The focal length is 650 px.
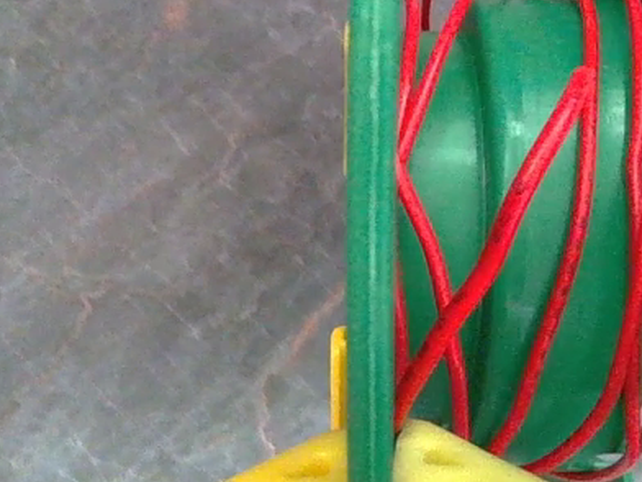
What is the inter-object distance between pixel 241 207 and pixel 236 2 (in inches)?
4.38

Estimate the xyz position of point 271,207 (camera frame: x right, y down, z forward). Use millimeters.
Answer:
(-25, -18, 342)

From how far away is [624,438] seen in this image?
0.416 ft

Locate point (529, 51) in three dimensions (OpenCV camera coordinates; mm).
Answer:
(40, -36, 119)

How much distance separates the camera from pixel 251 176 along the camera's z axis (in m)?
0.34

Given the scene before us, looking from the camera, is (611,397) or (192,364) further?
(192,364)

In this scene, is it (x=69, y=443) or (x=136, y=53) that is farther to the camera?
(x=136, y=53)

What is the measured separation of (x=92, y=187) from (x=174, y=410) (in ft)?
0.38

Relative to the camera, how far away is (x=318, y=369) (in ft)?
1.11

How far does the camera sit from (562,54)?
12.0 centimetres

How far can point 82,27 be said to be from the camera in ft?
1.09

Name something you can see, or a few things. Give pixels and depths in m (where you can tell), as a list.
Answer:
- red cable (580, 210)
- thin green flange (377, 156): 0.054 m

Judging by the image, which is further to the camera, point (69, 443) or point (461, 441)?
point (69, 443)

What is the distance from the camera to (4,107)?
32.0cm

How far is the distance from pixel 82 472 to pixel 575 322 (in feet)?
0.88

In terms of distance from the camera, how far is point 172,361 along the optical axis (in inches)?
12.80

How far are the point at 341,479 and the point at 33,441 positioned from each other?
277mm

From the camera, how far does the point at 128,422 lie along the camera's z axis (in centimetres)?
31.8
